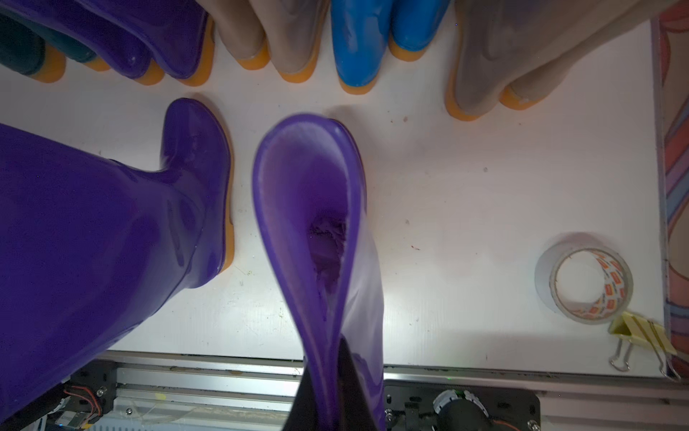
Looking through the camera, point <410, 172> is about 34 cm away.
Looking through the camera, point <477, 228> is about 33 cm away.
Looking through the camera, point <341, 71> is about 31 cm away.
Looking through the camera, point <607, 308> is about 30 cm away.
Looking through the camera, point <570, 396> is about 31 cm away.
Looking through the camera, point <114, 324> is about 17 cm away.
